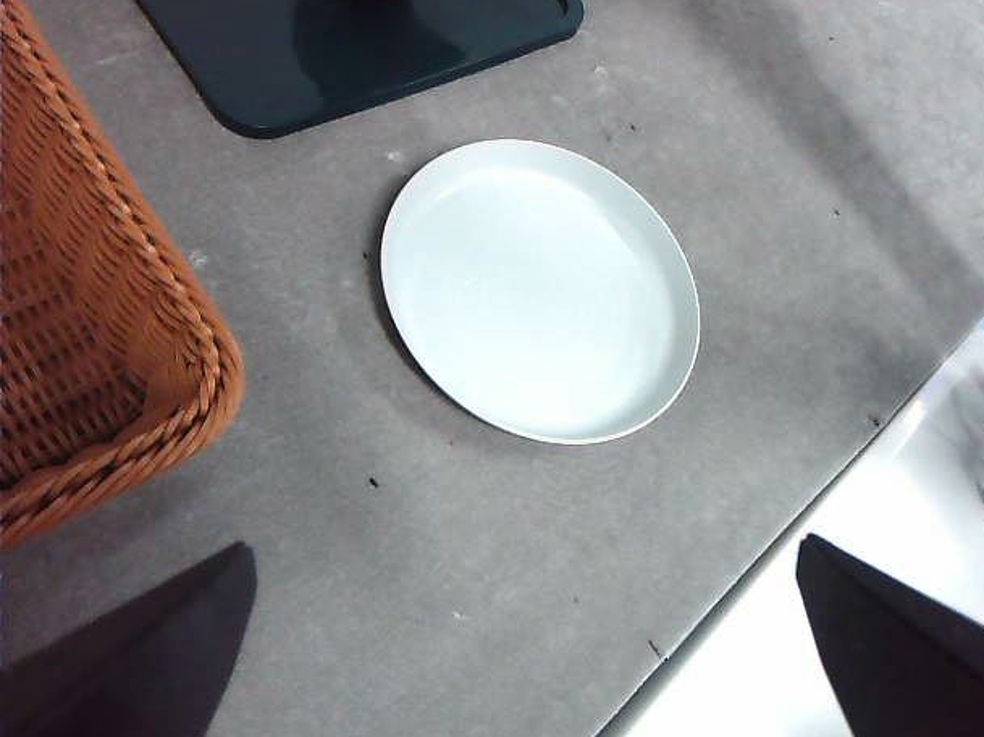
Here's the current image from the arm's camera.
Among the tray located at (325, 60) and the plate located at (534, 285), the end effector's fingertips are closer to the plate.
For alignment with the basket located at (81, 317), the direction of travel is left.
The fingertips would draw even with the basket located at (81, 317) after a forward move of 0.202 m.
